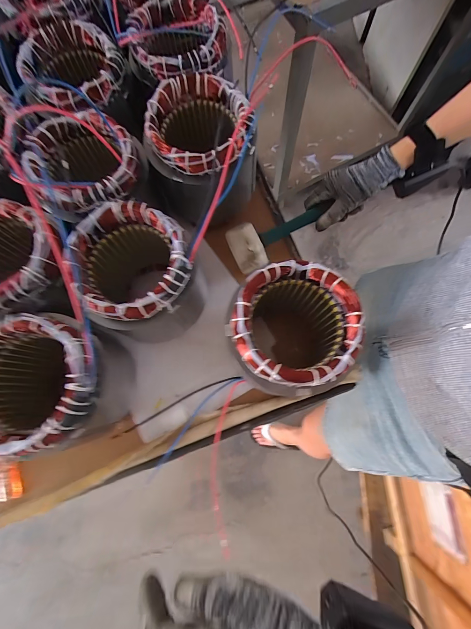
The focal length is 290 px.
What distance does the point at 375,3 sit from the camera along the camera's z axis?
2.484 feet

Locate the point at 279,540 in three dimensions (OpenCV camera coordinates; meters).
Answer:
(0.166, 0.845, 1.085)

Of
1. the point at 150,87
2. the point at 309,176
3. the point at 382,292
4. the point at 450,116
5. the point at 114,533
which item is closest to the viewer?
the point at 450,116

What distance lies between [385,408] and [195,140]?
0.503 metres

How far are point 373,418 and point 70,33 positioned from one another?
72.1 centimetres

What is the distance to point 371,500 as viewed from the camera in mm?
1019

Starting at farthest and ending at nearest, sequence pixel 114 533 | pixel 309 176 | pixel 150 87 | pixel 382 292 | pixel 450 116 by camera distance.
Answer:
pixel 309 176 → pixel 114 533 → pixel 382 292 → pixel 150 87 → pixel 450 116

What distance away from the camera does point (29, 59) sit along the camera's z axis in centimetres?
39.1

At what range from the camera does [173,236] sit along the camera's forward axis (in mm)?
336

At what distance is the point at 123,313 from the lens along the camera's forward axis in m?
0.314

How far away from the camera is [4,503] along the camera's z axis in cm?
39.6

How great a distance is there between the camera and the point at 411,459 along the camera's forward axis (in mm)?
418

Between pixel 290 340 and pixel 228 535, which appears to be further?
pixel 228 535

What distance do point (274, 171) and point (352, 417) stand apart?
108.6cm

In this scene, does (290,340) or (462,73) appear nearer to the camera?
(290,340)

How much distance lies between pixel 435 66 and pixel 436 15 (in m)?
1.056

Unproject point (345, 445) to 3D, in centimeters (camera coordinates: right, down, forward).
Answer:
(20.7, 24.7, 54.7)

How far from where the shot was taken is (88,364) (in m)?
0.305

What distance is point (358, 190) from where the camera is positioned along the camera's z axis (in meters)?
0.429

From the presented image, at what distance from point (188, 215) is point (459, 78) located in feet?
5.469

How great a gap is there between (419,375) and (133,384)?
15.12 inches

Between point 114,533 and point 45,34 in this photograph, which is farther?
point 114,533

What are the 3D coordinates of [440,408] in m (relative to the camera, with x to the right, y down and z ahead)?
(0.238, 0.109, 0.336)
